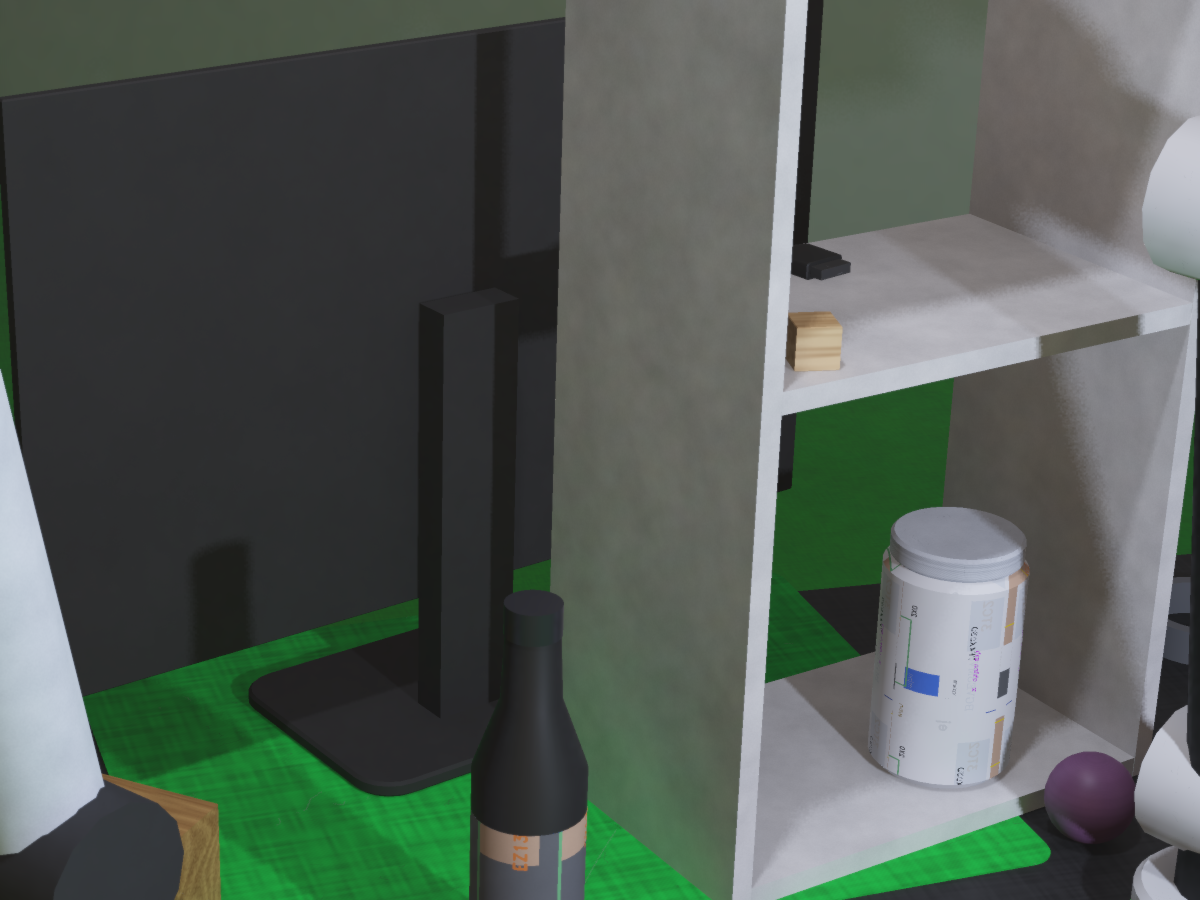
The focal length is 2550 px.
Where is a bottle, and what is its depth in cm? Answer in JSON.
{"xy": [529, 769], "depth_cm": 127.3}
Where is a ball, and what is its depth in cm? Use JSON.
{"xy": [1090, 797], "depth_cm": 148.5}
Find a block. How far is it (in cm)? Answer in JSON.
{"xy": [813, 341], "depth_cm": 134.0}
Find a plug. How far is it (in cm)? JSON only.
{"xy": [817, 262], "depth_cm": 148.6}
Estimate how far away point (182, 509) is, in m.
1.468
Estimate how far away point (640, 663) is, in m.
1.460
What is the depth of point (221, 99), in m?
1.396
